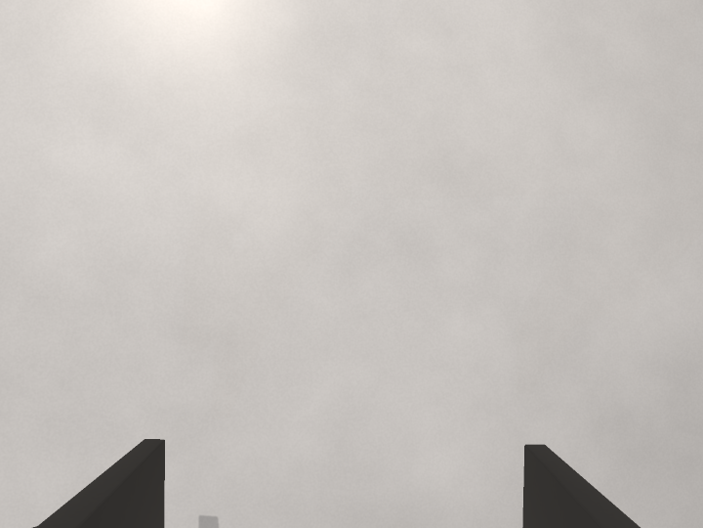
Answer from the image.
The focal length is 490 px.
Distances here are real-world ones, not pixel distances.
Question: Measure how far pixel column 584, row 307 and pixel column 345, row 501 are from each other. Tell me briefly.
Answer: Best guess: 4.1 inches.

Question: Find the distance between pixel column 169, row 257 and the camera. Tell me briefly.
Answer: Close to 6.1 inches.

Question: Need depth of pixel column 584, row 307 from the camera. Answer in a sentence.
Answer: Pixel column 584, row 307 sits about 6.8 inches away.

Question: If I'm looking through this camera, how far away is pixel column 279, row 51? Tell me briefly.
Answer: Close to 6.4 inches.

